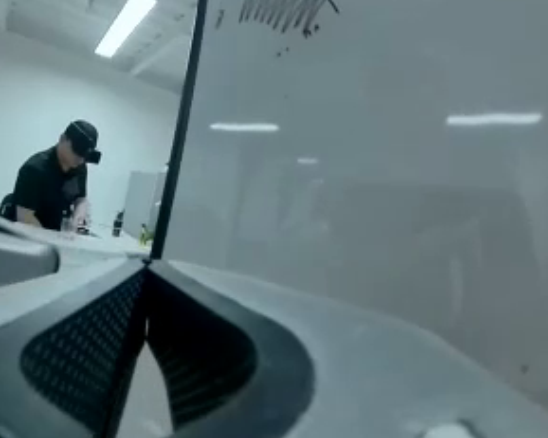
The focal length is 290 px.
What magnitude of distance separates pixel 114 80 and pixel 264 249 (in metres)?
3.517

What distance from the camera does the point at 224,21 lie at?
0.319m

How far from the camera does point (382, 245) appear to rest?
228 mm

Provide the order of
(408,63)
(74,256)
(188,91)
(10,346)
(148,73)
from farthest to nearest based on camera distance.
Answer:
1. (148,73)
2. (74,256)
3. (188,91)
4. (408,63)
5. (10,346)

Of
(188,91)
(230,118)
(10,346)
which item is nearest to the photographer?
(10,346)

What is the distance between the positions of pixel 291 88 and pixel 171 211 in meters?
0.199

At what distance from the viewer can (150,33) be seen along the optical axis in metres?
2.320

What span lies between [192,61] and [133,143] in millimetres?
3244

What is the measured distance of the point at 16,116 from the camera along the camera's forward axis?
2033 mm

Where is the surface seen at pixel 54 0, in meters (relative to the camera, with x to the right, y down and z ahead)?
(-1.918, -1.976, 1.571)

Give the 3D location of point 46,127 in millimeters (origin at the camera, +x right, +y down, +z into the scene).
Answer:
(-2390, -858, 2308)

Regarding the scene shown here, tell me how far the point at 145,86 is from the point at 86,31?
3.490 feet

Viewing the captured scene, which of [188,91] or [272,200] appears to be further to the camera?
[188,91]

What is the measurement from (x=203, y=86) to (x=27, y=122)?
3.137m

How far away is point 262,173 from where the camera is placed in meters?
0.282

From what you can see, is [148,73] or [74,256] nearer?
[74,256]

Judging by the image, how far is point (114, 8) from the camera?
1.847 metres

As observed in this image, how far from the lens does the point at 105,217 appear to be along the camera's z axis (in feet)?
9.927

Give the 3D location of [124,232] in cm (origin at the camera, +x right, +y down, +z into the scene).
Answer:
(-158.1, 22.3, 292.9)

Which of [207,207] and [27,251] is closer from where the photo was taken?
[27,251]

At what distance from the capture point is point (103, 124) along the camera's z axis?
9.147 feet

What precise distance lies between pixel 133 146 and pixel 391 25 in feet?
11.366

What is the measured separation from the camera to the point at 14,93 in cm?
195.6
